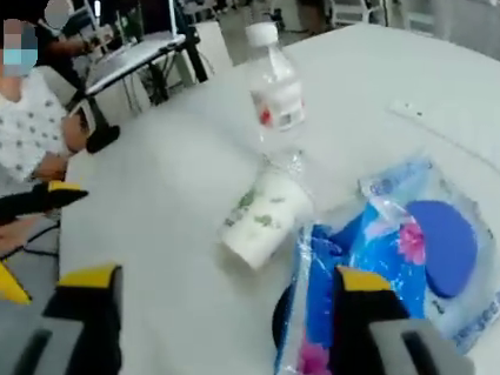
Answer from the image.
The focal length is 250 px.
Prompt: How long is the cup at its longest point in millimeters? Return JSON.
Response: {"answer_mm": 79}

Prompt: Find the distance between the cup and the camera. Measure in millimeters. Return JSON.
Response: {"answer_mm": 195}

